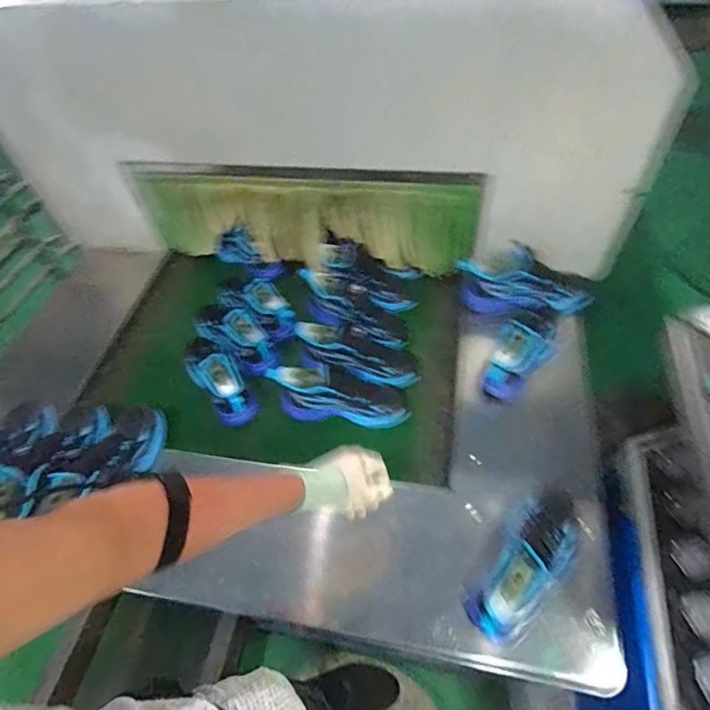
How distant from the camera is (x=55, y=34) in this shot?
0.881 m

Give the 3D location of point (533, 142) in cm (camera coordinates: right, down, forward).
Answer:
(35.4, -42.1, 92.0)

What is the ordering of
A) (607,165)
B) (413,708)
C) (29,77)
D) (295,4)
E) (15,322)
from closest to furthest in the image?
(295,4), (607,165), (29,77), (413,708), (15,322)

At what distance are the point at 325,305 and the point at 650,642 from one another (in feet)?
2.709

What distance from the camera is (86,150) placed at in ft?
3.623

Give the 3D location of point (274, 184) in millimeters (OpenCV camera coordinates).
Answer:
(-181, -381, 1035)

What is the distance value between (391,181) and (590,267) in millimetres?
467

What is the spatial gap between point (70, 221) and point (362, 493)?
1.225 m

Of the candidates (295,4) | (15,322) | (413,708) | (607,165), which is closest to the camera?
(295,4)

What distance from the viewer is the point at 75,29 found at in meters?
0.842

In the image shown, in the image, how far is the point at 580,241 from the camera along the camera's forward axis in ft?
3.233

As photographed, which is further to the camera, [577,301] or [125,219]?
[125,219]

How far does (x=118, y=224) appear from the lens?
4.267 ft

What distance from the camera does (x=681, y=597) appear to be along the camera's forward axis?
2.320ft

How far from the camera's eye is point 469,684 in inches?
47.58

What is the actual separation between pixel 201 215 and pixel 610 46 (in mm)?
921

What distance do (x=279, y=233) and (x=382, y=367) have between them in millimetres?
433

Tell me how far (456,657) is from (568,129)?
92.4 cm

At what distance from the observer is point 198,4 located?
0.790 m

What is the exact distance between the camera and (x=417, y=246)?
1.108 meters

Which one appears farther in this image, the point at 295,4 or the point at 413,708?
the point at 413,708

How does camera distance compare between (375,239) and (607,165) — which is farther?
(375,239)

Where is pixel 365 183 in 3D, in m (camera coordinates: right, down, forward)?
(0.023, -0.375, 1.013)
